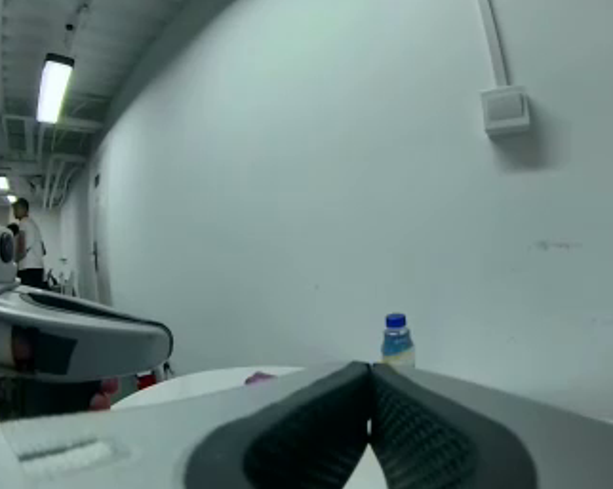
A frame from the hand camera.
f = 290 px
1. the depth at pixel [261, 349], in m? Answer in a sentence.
In this image, the depth of pixel [261, 349] is roughly 1.022 m.
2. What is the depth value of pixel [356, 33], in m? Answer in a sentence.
The z-distance from the camera to pixel [356, 33] is 0.679 m.
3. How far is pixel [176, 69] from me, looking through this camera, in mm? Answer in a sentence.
The z-distance from the camera to pixel [176, 69] is 1469 mm.
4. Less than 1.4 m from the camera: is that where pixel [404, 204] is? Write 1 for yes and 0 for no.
1
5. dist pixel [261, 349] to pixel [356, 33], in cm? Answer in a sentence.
Measured point to point, pixel [261, 349] and pixel [356, 33] are 106.5 cm apart.
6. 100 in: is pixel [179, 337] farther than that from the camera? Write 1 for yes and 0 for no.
0
